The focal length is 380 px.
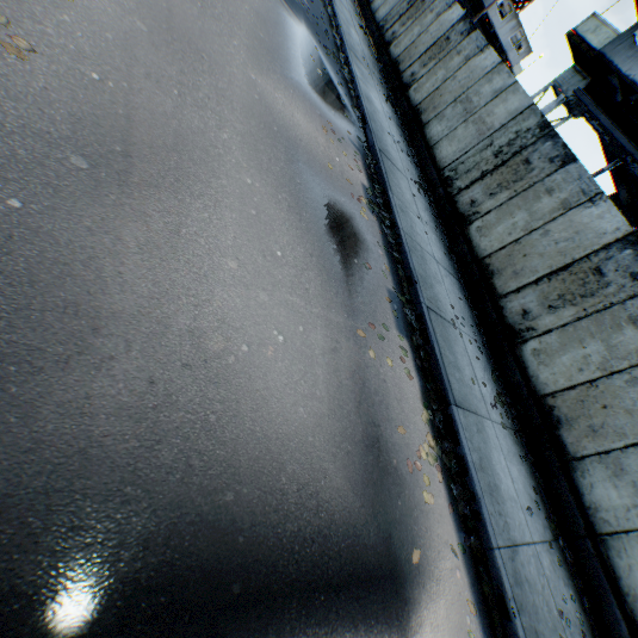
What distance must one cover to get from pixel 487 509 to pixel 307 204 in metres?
4.80

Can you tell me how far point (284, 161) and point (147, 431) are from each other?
4381 millimetres

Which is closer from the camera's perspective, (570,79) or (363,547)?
(363,547)

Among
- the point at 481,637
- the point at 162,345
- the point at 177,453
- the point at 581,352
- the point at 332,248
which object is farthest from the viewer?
the point at 581,352

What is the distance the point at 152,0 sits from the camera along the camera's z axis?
4.85m

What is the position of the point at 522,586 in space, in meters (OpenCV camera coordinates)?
(2.55, 3.33, 4.71)

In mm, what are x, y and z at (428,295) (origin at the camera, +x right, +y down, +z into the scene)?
(2076, -453, 7099)

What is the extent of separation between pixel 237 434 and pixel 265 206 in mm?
2818

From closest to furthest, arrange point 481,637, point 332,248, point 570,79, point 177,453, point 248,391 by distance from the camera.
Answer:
point 177,453 → point 248,391 → point 481,637 → point 332,248 → point 570,79

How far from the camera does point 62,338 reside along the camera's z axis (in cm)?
233

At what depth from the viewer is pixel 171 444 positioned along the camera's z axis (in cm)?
251

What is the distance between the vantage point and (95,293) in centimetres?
260

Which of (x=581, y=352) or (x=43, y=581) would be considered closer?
(x=43, y=581)

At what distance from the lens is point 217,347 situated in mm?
3143

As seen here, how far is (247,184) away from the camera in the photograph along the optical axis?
15.0 feet

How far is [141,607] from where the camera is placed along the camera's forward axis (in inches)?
79.7

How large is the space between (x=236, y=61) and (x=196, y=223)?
387 cm

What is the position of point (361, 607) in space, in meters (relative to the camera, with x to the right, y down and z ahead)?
(0.34, 2.28, 3.04)

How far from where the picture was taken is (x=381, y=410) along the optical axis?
4502 millimetres

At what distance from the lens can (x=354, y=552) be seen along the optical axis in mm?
3232

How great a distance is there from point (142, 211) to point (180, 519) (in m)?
2.35

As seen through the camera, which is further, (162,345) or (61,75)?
(61,75)

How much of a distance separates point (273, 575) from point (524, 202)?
9.67 m
